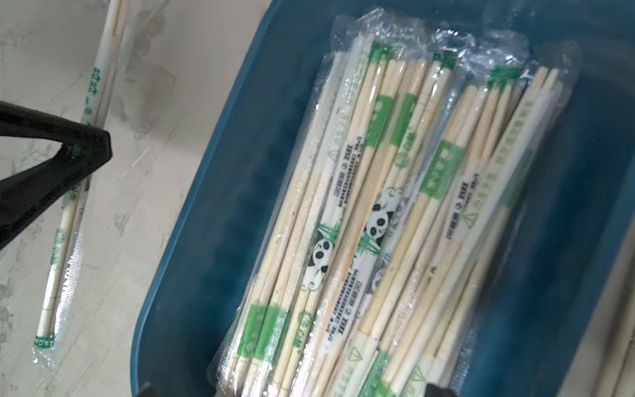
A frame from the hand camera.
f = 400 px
Depth reading at point (304, 272)?

0.222 meters

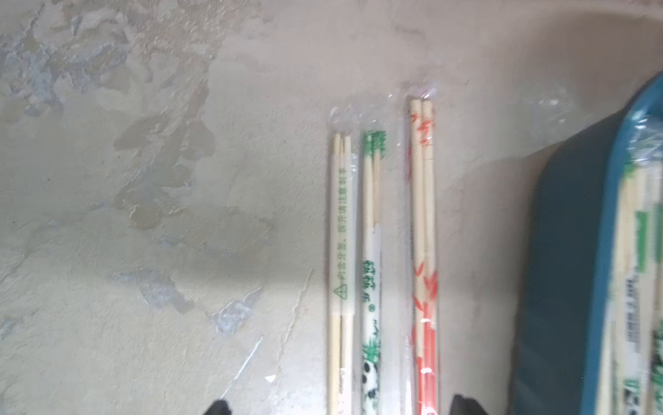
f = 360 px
Depth reading at point (412, 193)?

0.182 meters

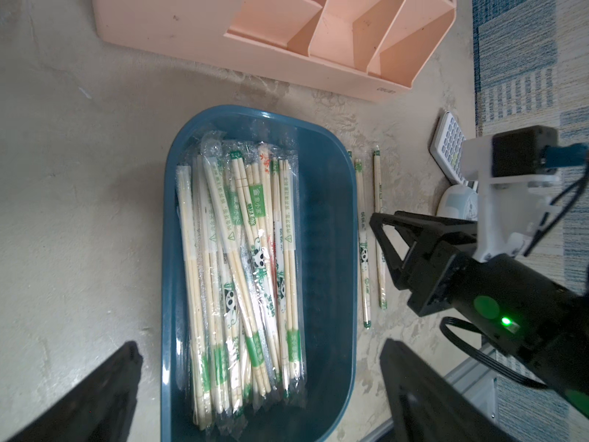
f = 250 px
Depth reading at point (313, 126)?

0.197 meters

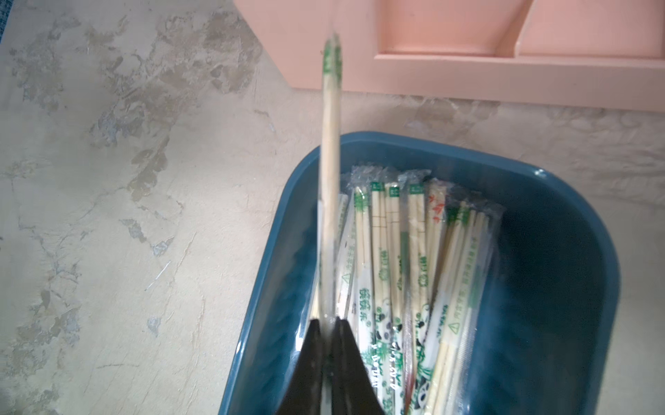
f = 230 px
Depth reading at point (62, 87)?

0.299 meters

